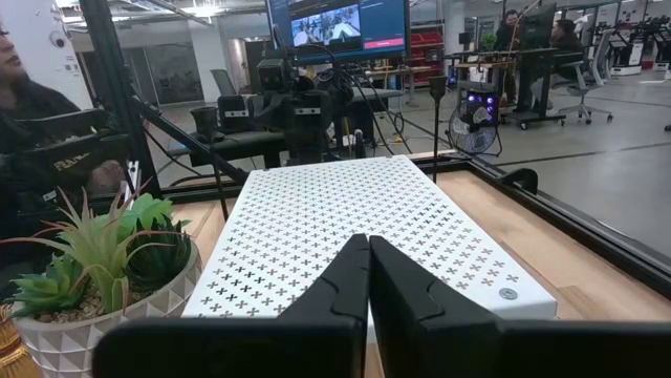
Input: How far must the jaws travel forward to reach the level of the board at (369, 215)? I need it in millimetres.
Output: The remaining forward travel before the fingers are even with the board at (369, 215) is 184 mm.
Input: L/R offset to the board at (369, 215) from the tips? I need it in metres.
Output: I need to move sideways to line up with the board at (369, 215), and the move is 0.019 m to the right.
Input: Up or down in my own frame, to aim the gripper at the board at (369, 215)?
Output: In the tool frame, pointing straight at the board at (369, 215) requires the gripper to move down.
